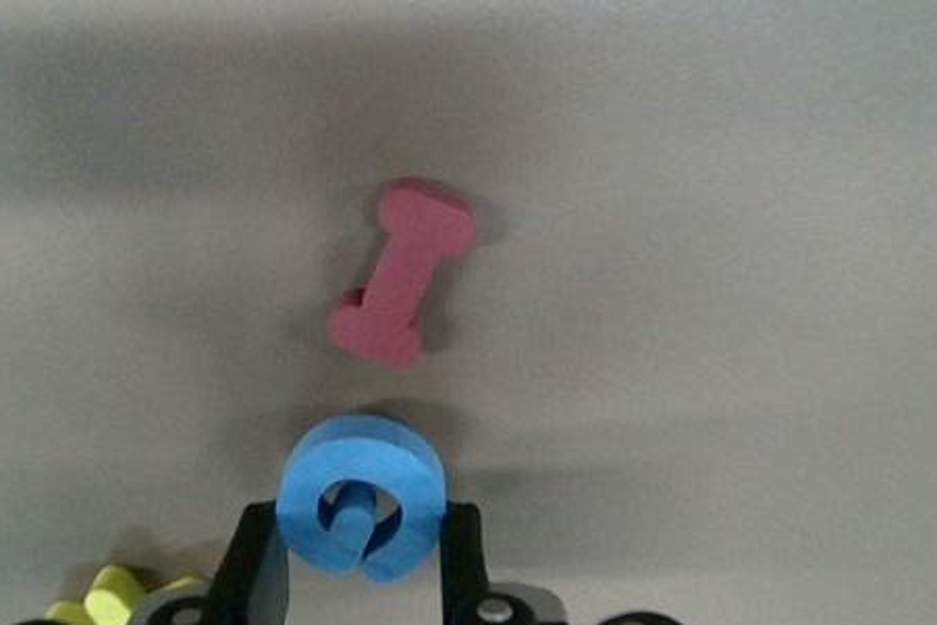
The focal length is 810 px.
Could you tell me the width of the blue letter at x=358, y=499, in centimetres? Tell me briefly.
The blue letter at x=358, y=499 is roughly 3.1 centimetres across.

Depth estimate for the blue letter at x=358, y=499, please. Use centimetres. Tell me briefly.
Along the camera's viewing axis, the blue letter at x=358, y=499 is 15.0 centimetres out.

